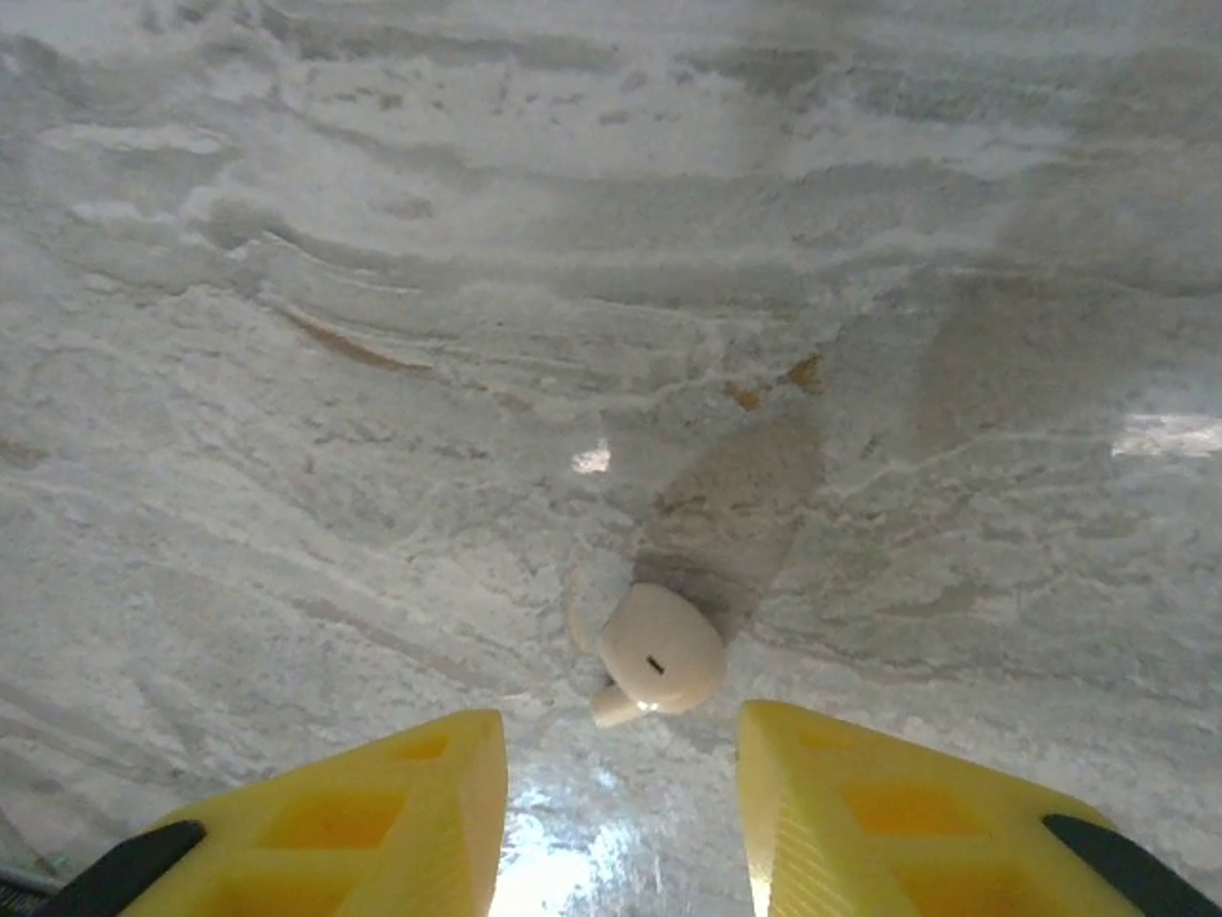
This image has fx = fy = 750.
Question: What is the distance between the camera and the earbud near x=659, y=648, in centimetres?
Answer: Seen from the camera, the earbud near x=659, y=648 lies at a depth of 10.1 cm.

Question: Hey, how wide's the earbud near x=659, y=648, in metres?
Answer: The earbud near x=659, y=648 is roughly 0.017 m across.

